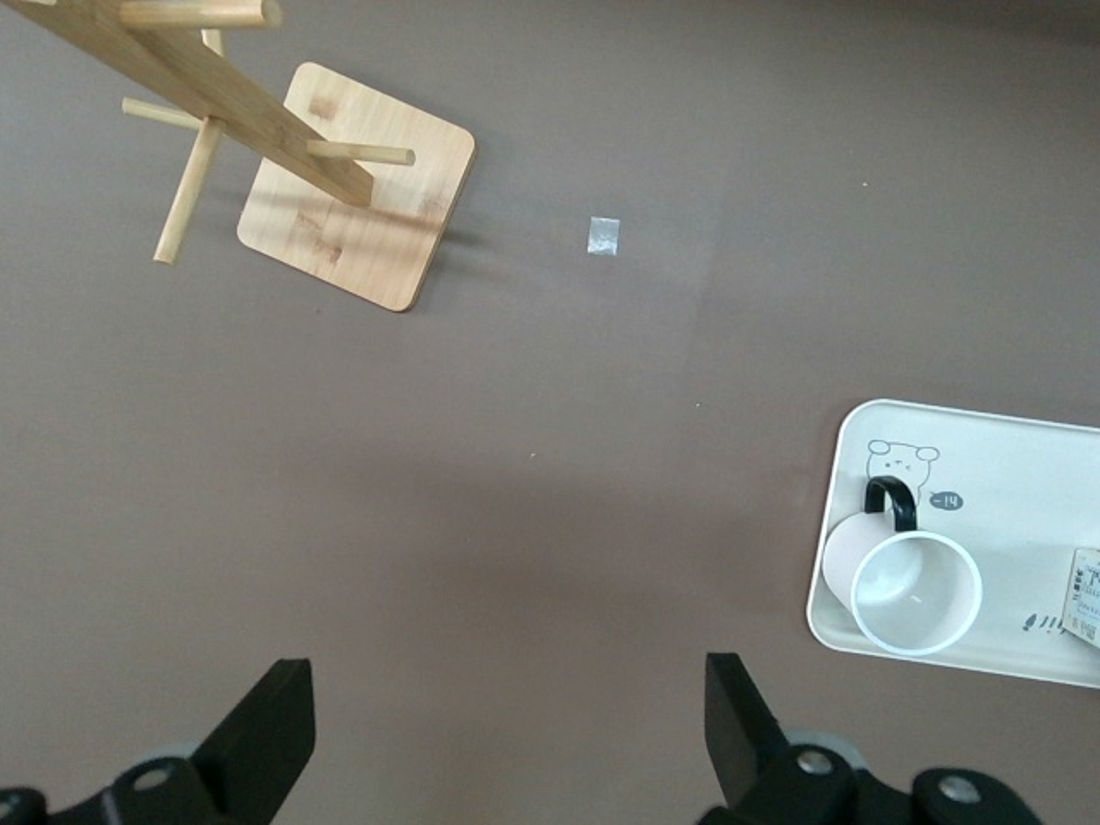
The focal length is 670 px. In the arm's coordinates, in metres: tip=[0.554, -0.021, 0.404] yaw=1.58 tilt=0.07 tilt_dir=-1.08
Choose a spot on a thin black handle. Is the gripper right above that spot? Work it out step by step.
Thin black handle: pixel (880, 485)
Spot straight below the gripper: (573, 435)
Error right in the image ≈ 0.243 m
Error up in the image ≈ -0.036 m
Image right, in the arm's axes = (cos(yaw), sin(yaw)) = (cos(1.58), sin(1.58)) = (-0.009, 1.000)
Image up, in the arm's axes = (-sin(yaw), cos(yaw)) = (-1.000, -0.009)
Move = error right × image right + error up × image up = 0.243 × (-0.009, 1.000) + (-0.036) × (-1.000, -0.009) = (0.034, 0.243) m
Target = tip + move = (0.554, -0.021) + (0.034, 0.243) = (0.588, 0.222) m
Length of the move = √(0.034² + 0.243²) = 0.245 m
Lined up (within 0.02 m)? 0.245 ≥ 0.02, so no
